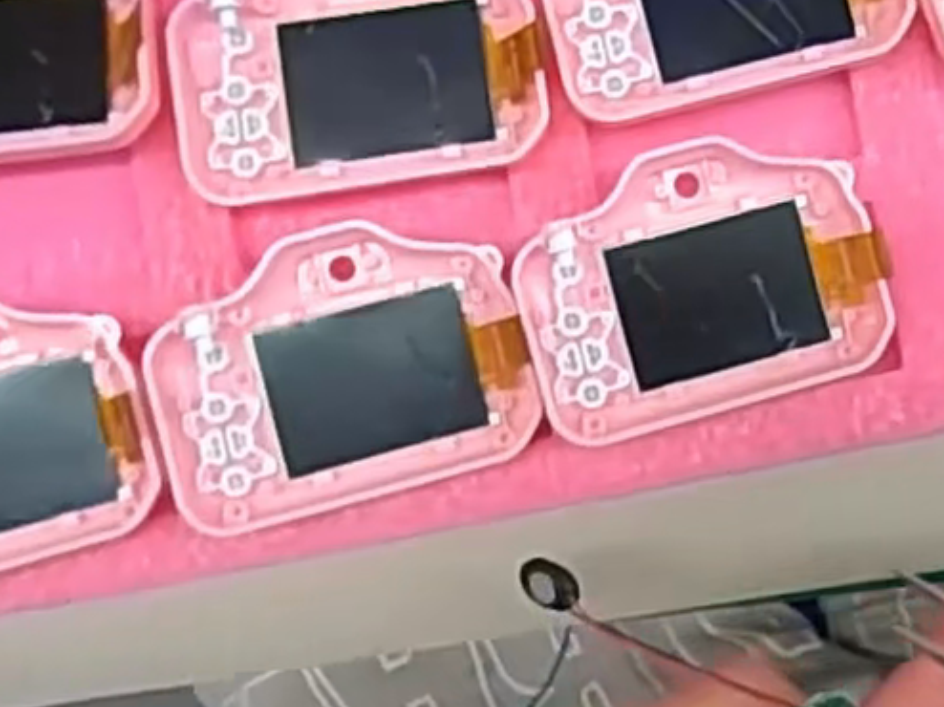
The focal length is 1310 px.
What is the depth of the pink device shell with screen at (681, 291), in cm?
30.8
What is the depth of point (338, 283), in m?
0.297
